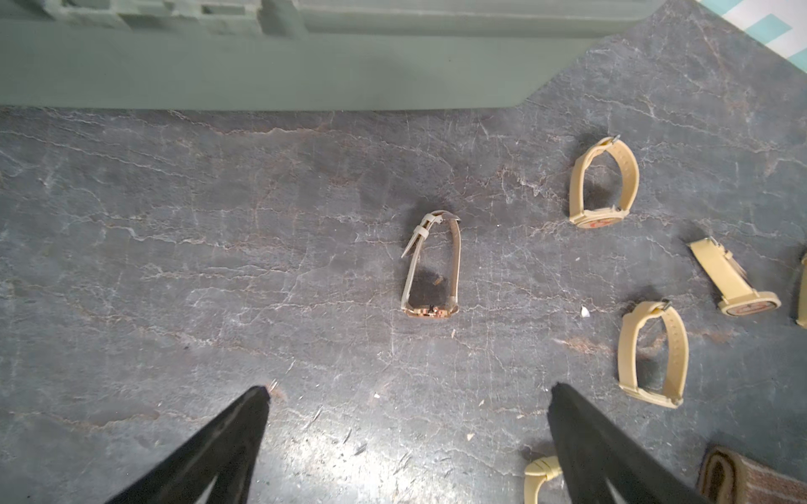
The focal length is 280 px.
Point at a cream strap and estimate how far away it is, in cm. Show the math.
Pixel: (648, 310)
Edges: (618, 351), (688, 356)
Size in the image = √((688 - 618)² + (356 - 351)²) = 70 px
Actual size ≈ 5.7 cm
Distance from the camera = focal length × actual size / size in the image = 280 × 5.7 / 70 = 22.8 cm
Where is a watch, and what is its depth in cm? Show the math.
Pixel: (584, 217)
Edges: (570, 181), (638, 181)
Size in the image = 638 - 570 = 68 px
Actual size ≈ 5.7 cm
Distance from the camera = focal length × actual size / size in the image = 280 × 5.7 / 68 = 23.5 cm
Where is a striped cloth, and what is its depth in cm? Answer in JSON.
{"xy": [732, 480], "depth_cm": 22.5}
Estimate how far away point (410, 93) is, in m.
0.187
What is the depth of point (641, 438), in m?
0.236
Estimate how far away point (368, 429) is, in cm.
20.2
